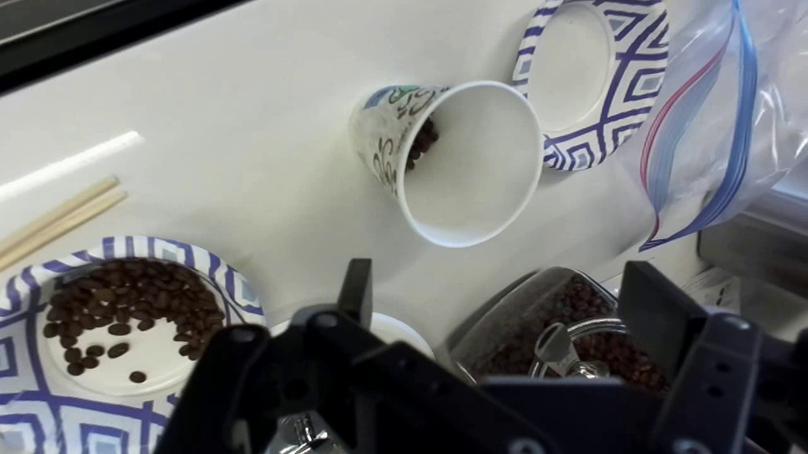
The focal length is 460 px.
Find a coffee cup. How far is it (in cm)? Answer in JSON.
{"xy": [473, 171], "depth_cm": 29.5}
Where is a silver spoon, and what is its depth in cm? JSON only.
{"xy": [558, 348], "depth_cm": 32.9}
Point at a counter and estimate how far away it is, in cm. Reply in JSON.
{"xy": [221, 139], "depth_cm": 28.7}
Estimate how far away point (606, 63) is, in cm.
39.4
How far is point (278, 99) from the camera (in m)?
0.29
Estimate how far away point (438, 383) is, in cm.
8.6
